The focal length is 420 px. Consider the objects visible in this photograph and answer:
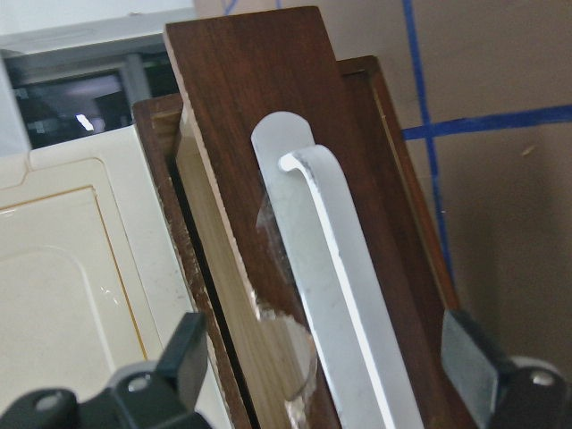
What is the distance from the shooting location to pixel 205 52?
0.628 ft

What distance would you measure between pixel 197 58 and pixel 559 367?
29.5cm

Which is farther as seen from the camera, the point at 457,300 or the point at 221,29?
the point at 457,300

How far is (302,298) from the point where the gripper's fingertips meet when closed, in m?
0.026

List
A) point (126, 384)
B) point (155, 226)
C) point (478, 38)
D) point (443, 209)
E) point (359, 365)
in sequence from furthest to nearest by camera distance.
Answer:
point (443, 209)
point (155, 226)
point (478, 38)
point (359, 365)
point (126, 384)

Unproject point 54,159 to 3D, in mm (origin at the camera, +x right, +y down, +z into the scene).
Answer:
(-164, -36, 286)

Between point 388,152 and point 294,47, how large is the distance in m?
0.167

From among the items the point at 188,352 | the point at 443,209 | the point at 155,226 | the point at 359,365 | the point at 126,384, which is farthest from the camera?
the point at 443,209

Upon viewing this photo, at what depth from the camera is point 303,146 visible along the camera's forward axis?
19.5cm

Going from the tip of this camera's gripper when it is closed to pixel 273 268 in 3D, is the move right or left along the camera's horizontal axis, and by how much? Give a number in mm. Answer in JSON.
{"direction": "left", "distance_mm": 20}

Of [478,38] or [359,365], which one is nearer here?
[359,365]

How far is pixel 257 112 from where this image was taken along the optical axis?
19.5cm

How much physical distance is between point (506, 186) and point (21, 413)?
0.276 metres

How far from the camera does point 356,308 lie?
162 millimetres

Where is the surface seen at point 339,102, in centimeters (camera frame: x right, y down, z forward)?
(2.3, -5.5, 20.9)

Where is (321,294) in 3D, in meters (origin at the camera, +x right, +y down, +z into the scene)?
(0.012, 0.036, 0.184)

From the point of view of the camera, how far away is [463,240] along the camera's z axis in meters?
0.328

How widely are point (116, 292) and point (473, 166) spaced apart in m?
0.262

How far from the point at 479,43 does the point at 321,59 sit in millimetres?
114

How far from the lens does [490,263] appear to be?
0.309m

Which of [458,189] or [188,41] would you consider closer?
[188,41]

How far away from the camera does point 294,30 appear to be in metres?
0.207

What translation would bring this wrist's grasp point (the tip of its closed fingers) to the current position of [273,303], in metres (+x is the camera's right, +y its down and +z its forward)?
(-0.020, 0.002, 0.030)

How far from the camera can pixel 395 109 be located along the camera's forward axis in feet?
1.154

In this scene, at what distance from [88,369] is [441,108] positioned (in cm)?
30.3

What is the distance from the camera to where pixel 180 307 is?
295mm

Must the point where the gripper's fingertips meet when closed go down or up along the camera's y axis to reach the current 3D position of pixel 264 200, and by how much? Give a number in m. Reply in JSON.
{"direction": "up", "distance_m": 0.044}
